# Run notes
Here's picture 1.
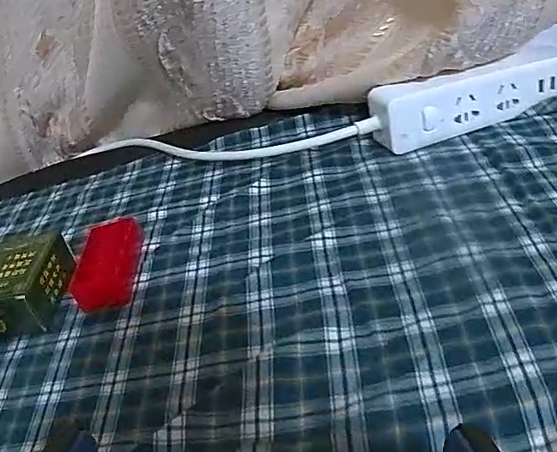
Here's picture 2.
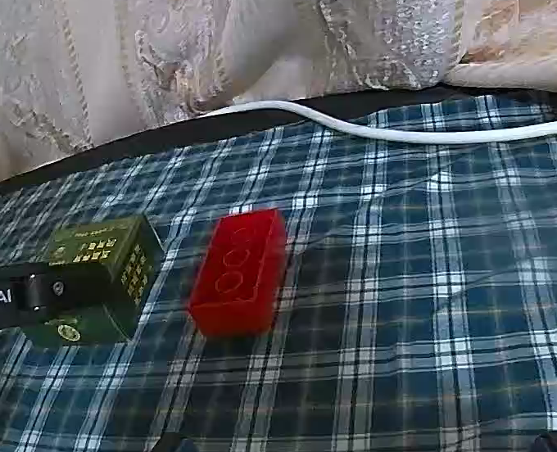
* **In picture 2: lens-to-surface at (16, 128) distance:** 457 millimeters
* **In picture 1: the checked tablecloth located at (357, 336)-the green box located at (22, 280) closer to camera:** the checked tablecloth
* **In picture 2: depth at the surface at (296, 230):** 270 millimeters
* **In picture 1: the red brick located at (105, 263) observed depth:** 301 millimeters
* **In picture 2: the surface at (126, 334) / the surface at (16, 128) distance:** 333 millimeters
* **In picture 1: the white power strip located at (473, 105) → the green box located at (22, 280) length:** 334 millimeters
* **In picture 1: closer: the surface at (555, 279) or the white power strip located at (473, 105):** the surface at (555, 279)
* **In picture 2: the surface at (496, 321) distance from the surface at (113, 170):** 332 millimeters
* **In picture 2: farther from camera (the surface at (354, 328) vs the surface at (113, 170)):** the surface at (113, 170)
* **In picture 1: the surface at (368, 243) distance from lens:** 297 millimeters
